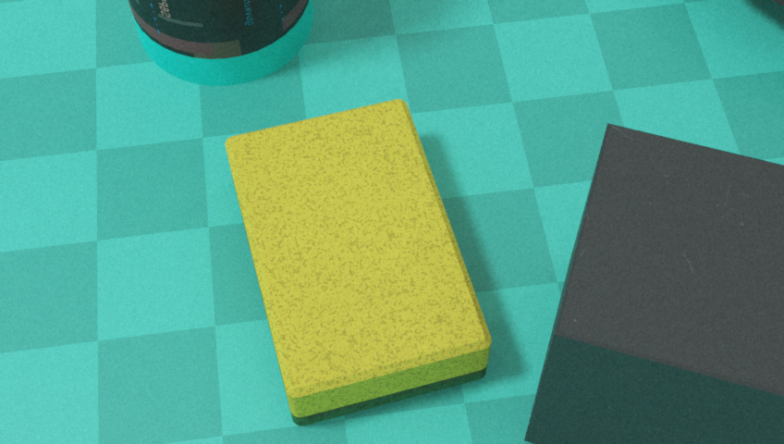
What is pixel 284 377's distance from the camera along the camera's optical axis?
0.314 m

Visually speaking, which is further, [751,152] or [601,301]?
[751,152]

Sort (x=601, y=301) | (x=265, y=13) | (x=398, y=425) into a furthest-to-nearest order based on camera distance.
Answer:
(x=265, y=13) > (x=398, y=425) > (x=601, y=301)

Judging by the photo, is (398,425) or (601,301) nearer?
(601,301)

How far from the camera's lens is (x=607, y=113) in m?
0.390

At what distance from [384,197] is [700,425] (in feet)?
0.381

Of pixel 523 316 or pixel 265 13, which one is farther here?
pixel 265 13

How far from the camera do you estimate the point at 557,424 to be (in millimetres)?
310

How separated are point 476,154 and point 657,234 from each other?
0.112 m

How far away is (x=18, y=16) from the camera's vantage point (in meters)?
0.414

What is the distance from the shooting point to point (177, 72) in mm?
395

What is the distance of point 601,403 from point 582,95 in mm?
139

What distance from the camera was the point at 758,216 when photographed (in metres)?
0.282

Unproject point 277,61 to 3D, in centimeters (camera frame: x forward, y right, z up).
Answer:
(39.7, -4.1, 5.7)

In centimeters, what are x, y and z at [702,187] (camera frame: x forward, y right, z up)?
(28.6, 8.0, 0.9)

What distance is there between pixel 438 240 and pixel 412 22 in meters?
0.110

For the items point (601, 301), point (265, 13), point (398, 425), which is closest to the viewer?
point (601, 301)

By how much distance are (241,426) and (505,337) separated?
0.278ft

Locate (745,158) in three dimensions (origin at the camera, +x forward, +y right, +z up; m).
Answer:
(0.291, 0.092, 0.016)

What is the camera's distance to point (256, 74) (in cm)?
39.6

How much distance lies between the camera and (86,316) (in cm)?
34.9

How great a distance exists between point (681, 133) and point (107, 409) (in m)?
0.211

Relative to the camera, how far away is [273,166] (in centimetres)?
34.9
